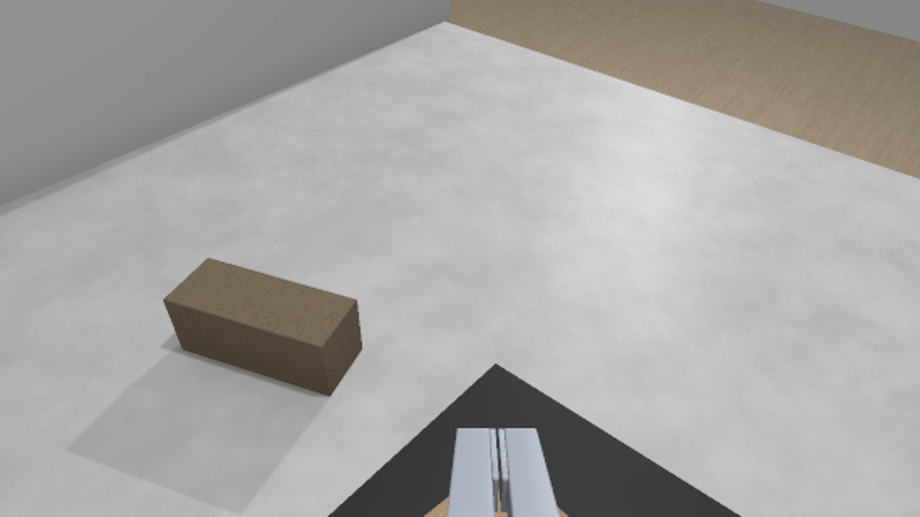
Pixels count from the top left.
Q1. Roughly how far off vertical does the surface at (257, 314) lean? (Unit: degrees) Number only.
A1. 90

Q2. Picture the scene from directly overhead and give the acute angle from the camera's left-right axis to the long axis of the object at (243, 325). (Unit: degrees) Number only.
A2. 21

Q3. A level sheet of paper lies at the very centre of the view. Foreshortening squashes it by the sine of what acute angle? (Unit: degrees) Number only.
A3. 39

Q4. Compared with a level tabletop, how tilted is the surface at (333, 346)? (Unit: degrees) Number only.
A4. 89

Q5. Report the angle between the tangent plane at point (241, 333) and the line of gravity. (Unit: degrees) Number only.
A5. 0

